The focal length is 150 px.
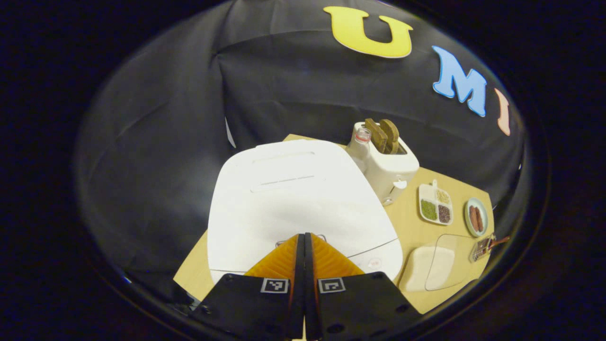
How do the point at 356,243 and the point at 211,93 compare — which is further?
the point at 211,93

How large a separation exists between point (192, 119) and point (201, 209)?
0.521 meters

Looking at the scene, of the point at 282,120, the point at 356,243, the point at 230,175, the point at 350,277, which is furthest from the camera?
the point at 282,120

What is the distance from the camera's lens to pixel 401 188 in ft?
1.068

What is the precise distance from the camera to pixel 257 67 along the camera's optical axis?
1.580 feet

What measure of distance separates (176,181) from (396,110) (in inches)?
39.11

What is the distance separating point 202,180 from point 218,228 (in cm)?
60.6

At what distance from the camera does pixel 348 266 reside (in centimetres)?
8.8

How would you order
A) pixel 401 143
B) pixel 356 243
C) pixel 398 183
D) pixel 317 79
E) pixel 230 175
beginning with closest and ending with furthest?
pixel 356 243 < pixel 230 175 < pixel 398 183 < pixel 401 143 < pixel 317 79

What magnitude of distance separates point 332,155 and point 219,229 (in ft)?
0.770

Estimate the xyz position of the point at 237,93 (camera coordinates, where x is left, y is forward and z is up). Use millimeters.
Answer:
(322, 592, 445)

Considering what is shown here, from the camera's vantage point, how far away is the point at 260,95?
0.585m

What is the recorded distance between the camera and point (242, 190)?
0.747 feet

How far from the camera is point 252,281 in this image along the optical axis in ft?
0.210

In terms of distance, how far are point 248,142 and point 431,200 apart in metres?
0.934

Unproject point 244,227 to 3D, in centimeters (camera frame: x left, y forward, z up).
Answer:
(8.1, 18.2, -8.2)

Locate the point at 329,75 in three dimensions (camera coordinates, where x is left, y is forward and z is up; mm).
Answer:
(-98, 461, 428)

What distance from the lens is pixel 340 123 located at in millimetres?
603

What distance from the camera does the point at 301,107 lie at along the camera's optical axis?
0.590 meters

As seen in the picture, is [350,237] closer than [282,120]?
Yes

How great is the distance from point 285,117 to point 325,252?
660 millimetres

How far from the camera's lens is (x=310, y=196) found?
0.715 feet

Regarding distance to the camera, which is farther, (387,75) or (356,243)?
(387,75)
